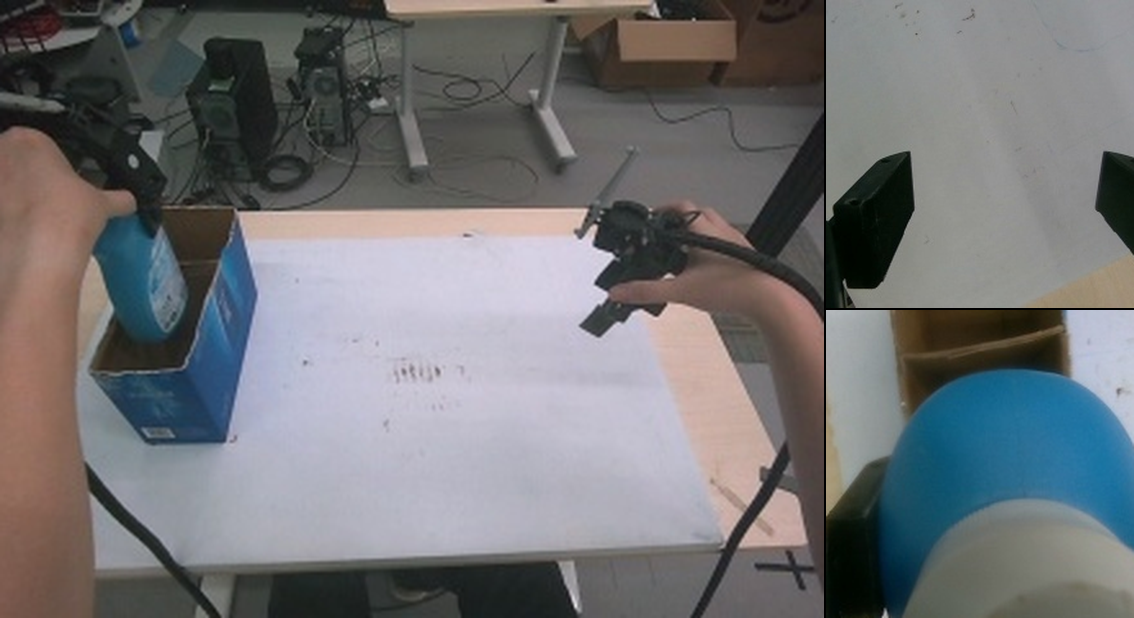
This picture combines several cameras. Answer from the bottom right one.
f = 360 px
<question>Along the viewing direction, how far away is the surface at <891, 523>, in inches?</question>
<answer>3.0 in</answer>
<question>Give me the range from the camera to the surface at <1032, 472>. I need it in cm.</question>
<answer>7.0 cm</answer>
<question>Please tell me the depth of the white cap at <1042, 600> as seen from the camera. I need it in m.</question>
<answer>0.046 m</answer>
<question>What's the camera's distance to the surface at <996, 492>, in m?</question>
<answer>0.068 m</answer>
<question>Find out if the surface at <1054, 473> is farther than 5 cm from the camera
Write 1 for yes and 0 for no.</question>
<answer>1</answer>
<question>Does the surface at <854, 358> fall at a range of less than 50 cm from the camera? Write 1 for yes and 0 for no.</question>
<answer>1</answer>
